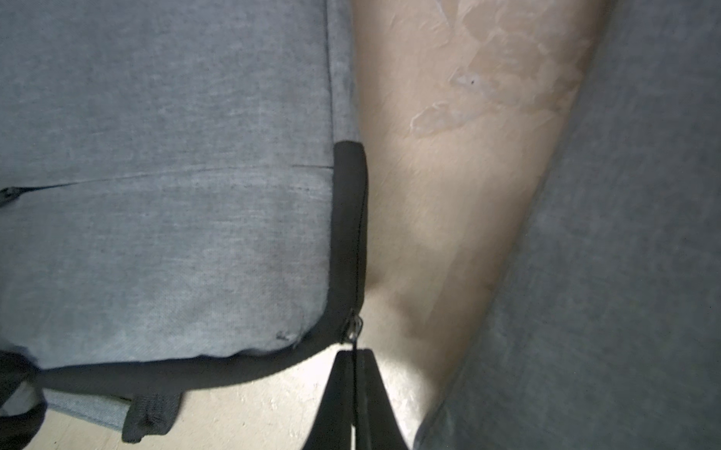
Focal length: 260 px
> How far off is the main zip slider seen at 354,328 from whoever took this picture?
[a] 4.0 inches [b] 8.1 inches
a
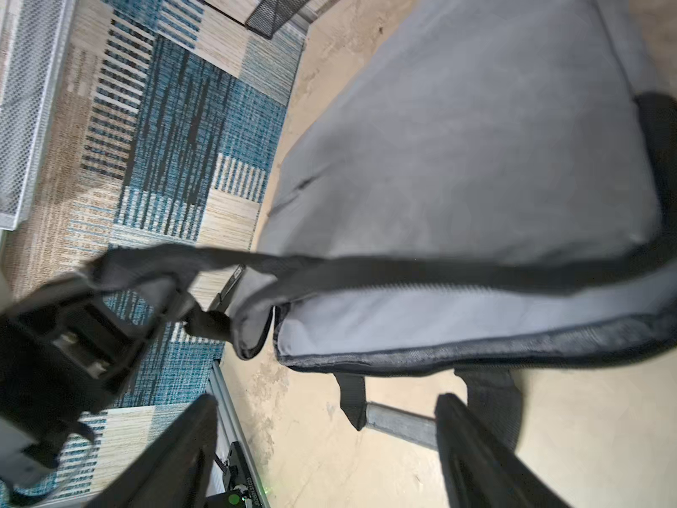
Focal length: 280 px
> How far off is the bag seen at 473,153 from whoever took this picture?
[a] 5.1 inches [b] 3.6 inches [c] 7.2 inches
c
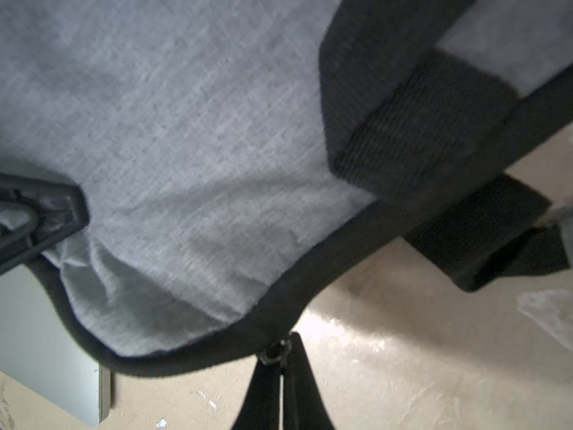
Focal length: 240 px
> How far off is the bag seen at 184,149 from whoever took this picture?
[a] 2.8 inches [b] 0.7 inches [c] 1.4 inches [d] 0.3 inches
a
